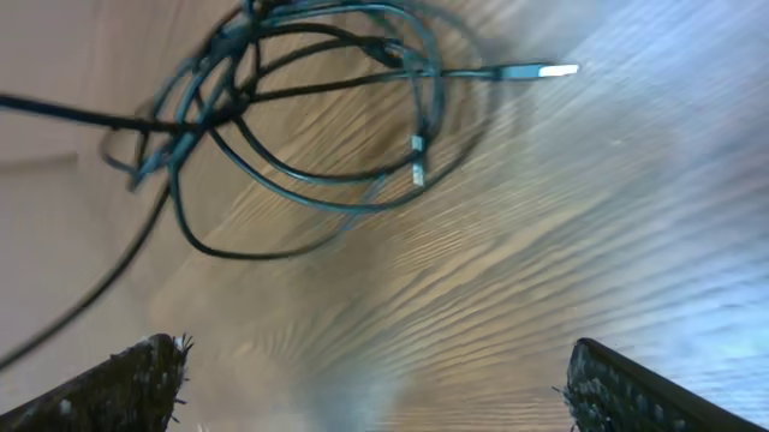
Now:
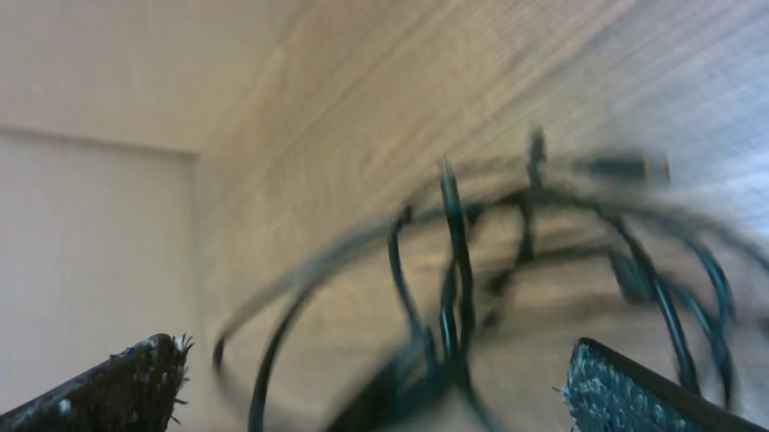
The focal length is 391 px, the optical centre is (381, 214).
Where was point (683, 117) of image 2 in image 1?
out of view
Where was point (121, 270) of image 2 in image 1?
[41, 285]
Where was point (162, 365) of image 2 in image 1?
on the gripper
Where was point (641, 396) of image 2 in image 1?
on the gripper
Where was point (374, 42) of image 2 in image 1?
out of view
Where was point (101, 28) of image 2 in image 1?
out of view
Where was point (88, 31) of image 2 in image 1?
out of view
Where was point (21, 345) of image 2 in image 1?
out of view
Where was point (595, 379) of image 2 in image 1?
on the gripper
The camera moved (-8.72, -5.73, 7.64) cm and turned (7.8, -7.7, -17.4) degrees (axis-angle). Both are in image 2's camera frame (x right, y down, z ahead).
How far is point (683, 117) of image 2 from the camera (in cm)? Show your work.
Same point in image 1: out of view, so can't triangulate
Depth ≈ 20.3 cm
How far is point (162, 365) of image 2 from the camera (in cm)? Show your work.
Same point in image 1: it moves with the camera, so can't triangulate
Depth ≈ 8.7 cm
